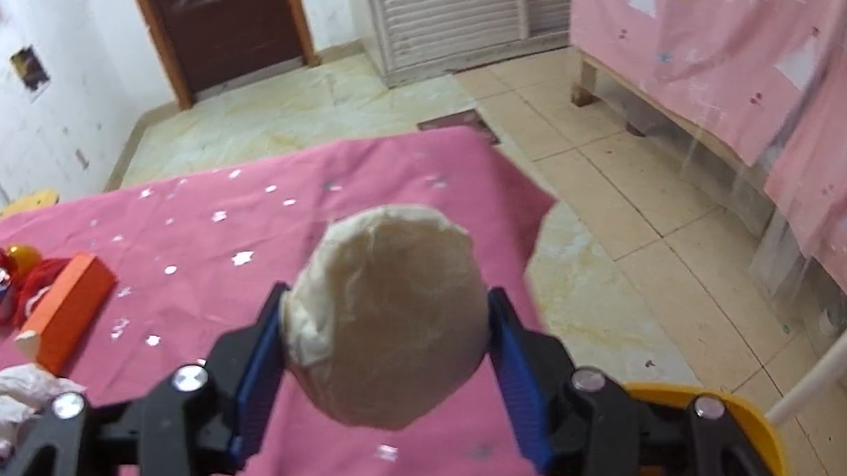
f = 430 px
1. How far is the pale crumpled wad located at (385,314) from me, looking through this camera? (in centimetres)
About 9.2 cm.
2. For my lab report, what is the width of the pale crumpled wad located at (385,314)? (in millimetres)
It's about 50 mm across.
